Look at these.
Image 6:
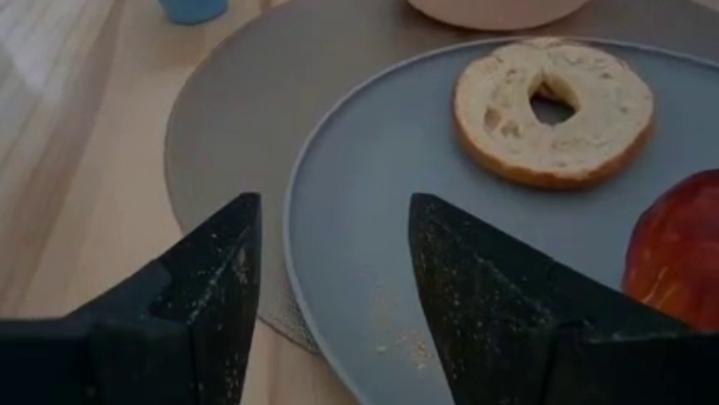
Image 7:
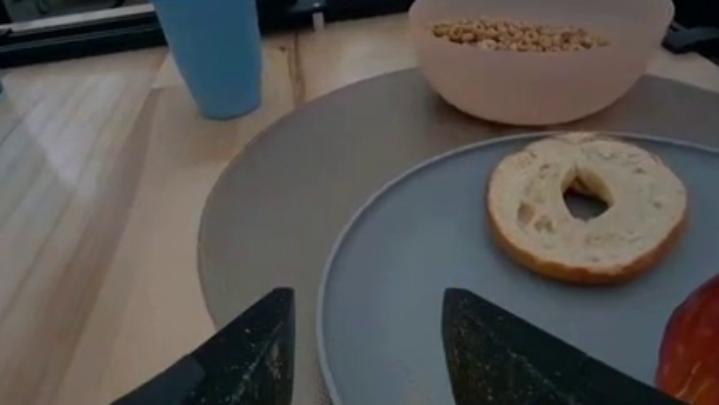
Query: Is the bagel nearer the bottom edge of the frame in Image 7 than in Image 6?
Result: yes
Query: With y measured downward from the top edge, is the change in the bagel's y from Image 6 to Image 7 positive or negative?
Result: positive
